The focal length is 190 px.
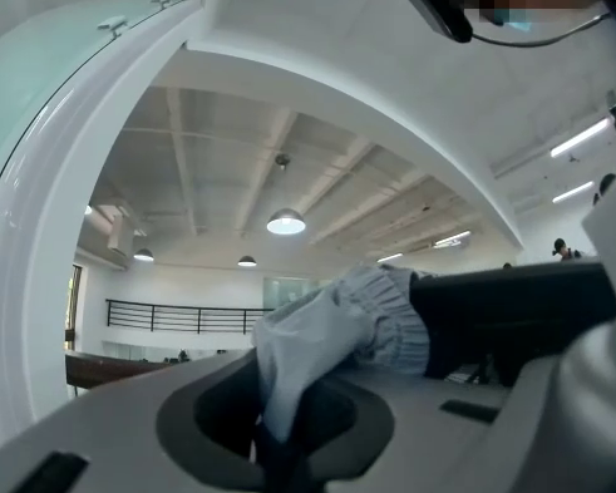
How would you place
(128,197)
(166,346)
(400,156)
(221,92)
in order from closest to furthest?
(221,92)
(400,156)
(128,197)
(166,346)

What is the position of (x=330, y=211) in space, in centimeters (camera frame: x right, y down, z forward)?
(65.7, -100.7, 546.2)

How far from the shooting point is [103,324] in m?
3.27

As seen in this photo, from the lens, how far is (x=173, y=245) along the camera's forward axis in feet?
16.10

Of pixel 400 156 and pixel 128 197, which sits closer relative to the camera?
pixel 400 156

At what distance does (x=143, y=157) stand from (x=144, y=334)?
4919mm

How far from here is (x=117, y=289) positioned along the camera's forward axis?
3756 mm

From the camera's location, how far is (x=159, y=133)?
79.31 inches

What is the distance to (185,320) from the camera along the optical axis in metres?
4.71

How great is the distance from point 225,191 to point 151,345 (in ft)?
16.35

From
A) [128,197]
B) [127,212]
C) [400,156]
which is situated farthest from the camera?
[128,197]

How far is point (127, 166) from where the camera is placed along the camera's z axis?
7.512 feet

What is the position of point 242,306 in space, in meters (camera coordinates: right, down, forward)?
(-2.074, 1.963, 5.674)

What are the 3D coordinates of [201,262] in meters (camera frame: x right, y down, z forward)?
(-3.291, 0.492, 5.256)

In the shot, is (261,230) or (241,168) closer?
(241,168)

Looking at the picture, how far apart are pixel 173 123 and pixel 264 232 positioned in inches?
179.93

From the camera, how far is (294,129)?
9.017 feet

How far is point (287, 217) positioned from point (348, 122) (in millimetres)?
1429

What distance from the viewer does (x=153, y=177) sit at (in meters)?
2.76

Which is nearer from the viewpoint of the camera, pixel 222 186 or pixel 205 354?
pixel 222 186

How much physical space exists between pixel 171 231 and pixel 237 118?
4399 mm

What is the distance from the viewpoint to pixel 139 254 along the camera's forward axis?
354.3 centimetres

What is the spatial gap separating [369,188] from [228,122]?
3.40m
